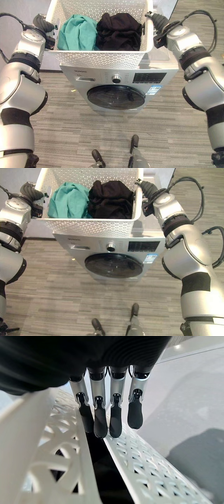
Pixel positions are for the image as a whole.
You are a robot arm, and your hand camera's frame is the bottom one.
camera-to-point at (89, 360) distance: 0.058 m
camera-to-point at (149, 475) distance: 0.083 m
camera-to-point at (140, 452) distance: 0.116 m
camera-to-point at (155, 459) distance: 0.114 m
